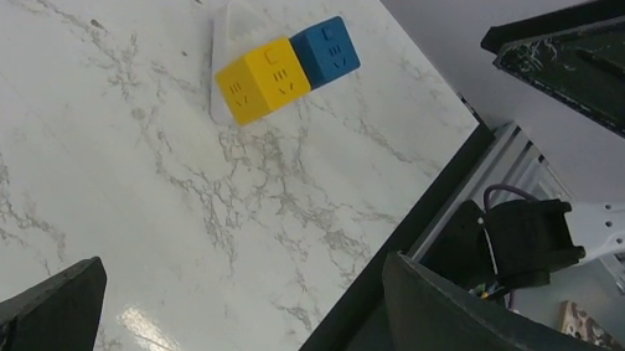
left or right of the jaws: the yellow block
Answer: right
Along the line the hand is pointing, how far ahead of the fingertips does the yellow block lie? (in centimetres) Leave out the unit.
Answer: 29.7
